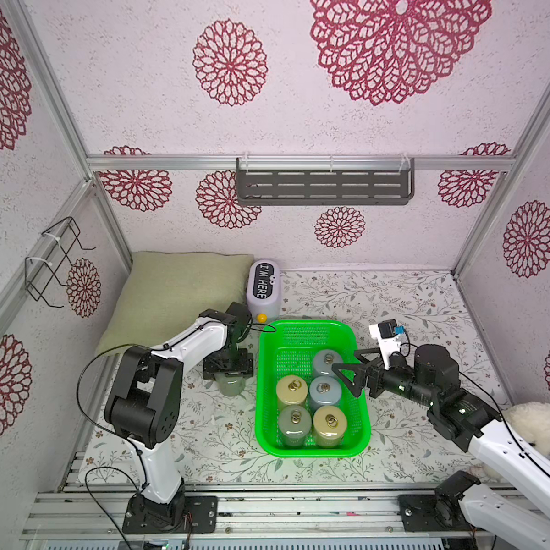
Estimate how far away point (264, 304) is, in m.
1.027
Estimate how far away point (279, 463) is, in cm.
82.9
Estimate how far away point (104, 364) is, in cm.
105.8
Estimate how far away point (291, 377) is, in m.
0.880
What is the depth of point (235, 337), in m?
0.735
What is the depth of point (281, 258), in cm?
125.0
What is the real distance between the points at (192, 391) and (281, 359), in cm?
26.8
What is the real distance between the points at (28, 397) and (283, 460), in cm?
59.9
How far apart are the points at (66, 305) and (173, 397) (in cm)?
58.2
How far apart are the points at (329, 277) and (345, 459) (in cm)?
62.6
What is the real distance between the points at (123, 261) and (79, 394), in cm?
78.9
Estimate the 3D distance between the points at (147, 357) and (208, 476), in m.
0.428
